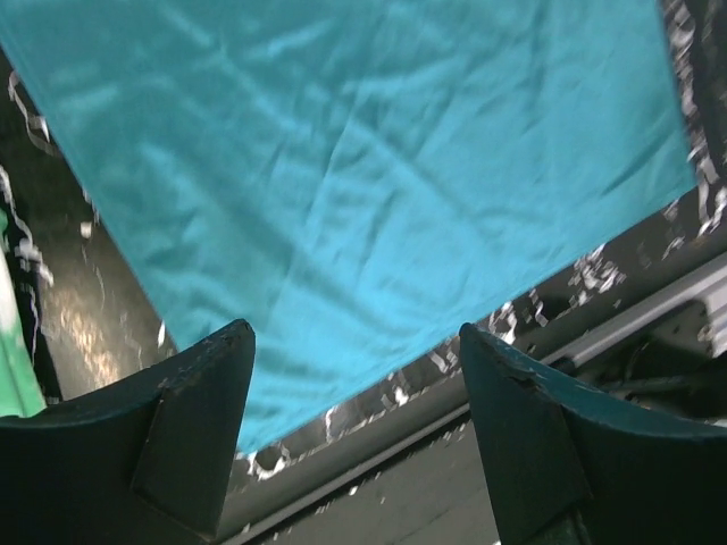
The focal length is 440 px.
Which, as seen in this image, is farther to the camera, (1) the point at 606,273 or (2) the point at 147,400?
(1) the point at 606,273

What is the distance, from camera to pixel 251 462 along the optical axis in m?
0.301

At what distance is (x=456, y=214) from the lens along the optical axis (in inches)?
13.23

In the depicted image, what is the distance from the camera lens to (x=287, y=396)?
0.305 meters

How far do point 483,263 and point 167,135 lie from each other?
240mm

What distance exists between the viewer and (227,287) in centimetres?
28.3

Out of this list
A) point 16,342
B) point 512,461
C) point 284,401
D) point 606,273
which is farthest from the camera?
point 606,273

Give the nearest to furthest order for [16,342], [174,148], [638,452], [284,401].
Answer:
[638,452] → [16,342] → [174,148] → [284,401]

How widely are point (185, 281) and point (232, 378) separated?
0.169m

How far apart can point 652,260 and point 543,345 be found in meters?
0.143

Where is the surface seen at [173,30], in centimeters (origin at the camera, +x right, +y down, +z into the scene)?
(-11.2, -14.4, 25.6)

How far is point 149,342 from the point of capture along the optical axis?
0.271m

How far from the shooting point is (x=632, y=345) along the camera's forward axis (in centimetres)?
40.9

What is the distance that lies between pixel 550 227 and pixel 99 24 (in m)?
0.343

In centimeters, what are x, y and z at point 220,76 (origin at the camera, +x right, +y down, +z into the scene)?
(-8.8, -12.2, 26.8)

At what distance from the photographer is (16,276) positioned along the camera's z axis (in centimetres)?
24.3

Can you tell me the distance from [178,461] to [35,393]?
20.2 centimetres

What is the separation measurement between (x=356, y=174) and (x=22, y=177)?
0.634 feet

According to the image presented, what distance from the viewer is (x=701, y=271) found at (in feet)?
1.475

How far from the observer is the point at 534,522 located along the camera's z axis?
0.090 m

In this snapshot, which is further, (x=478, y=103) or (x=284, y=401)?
(x=478, y=103)

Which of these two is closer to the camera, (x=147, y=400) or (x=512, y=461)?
(x=147, y=400)

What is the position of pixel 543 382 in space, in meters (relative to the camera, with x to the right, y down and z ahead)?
(0.037, 0.022, 0.092)
